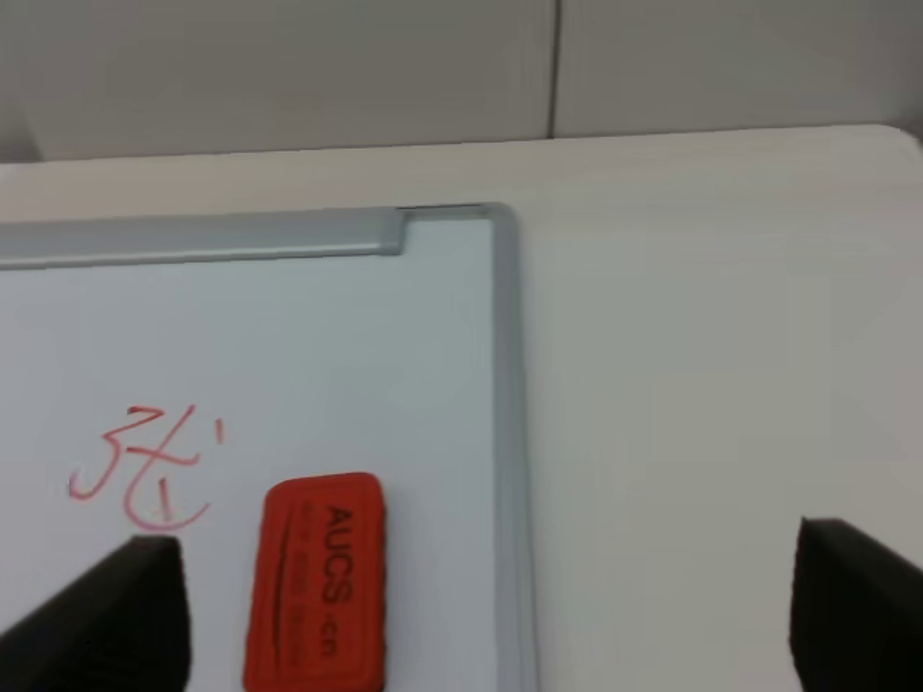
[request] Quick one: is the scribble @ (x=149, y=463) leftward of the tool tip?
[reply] Yes
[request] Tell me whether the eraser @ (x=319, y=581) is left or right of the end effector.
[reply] The eraser @ (x=319, y=581)? left.
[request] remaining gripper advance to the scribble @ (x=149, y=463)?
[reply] I'd say 31.2 cm.
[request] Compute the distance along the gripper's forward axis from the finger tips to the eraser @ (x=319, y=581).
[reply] Roughly 21.7 cm ahead of the tips.
